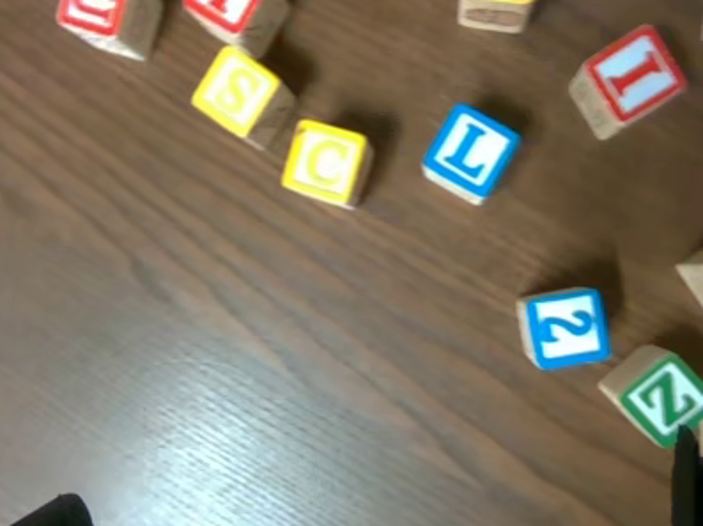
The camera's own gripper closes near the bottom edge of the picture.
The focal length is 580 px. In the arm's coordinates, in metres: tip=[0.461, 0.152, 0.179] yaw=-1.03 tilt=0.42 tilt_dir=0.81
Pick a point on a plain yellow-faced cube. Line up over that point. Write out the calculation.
Plain yellow-faced cube: at (332, 154)
Spot straight below the gripper: (411, 375)
Gap right in the image ≈ -0.033 m
Gap up in the image ≈ 0.098 m
Image right, in the arm's axes = (cos(yaw), sin(yaw)) = (cos(-1.03), sin(-1.03)) = (0.515, -0.857)
Image up, in the arm's axes = (-sin(yaw), cos(yaw)) = (0.857, 0.515)
Move = gap right × image right + gap up × image up = -0.033 × (0.515, -0.857) + 0.098 × (0.857, 0.515) = (0.067, 0.079) m
Goal = tip + move = (0.461, 0.152) + (0.067, 0.079) = (0.528, 0.231) m
Distance to move = √(0.067² + 0.079²) = 0.104 m
Lined up before moving (within 0.02 m)? 0.104 ≥ 0.02, so no
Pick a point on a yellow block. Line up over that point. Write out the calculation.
Yellow block: at (238, 87)
Spot straight below the gripper: (411, 375)
Gap right in the image ≈ -0.074 m
Gap up in the image ≈ 0.129 m
Image right, in the arm's axes = (cos(yaw), sin(yaw)) = (cos(-1.03), sin(-1.03)) = (0.515, -0.857)
Image up, in the arm's axes = (-sin(yaw), cos(yaw)) = (0.857, 0.515)
Move = gap right × image right + gap up × image up = -0.074 × (0.515, -0.857) + 0.129 × (0.857, 0.515) = (0.072, 0.130) m
Goal = tip + move = (0.461, 0.152) + (0.072, 0.130) = (0.533, 0.282) m
Distance to move = √(0.072² + 0.130²) = 0.149 m
Lined up before moving (within 0.02 m)? 0.149 ≥ 0.02, so no
